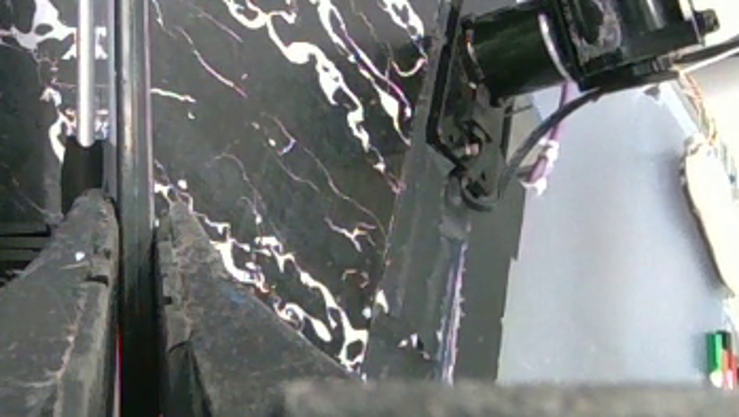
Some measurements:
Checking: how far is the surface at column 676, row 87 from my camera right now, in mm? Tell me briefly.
Approximately 1055 millimetres.

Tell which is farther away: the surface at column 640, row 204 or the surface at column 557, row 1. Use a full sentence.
The surface at column 640, row 204 is the more distant one.

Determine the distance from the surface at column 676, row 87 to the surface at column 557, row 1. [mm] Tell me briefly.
Roughly 484 millimetres.

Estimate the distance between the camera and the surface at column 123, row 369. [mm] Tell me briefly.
Looks like 117 millimetres.

